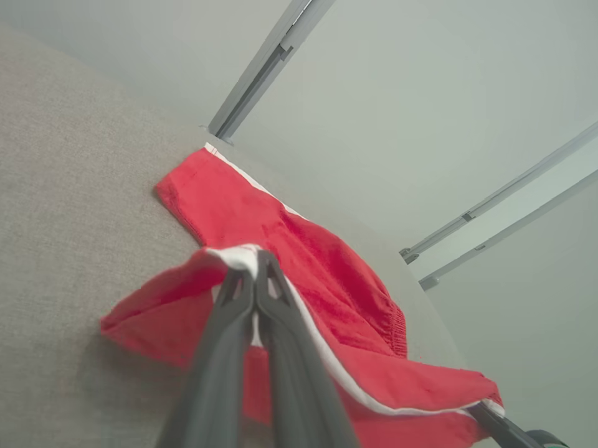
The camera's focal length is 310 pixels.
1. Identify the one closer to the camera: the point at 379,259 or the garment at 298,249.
garment at 298,249
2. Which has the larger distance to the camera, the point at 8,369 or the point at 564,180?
point at 564,180
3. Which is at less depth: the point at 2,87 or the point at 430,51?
point at 2,87
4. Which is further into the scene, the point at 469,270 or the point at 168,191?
point at 469,270
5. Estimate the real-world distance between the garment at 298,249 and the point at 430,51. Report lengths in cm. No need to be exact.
68
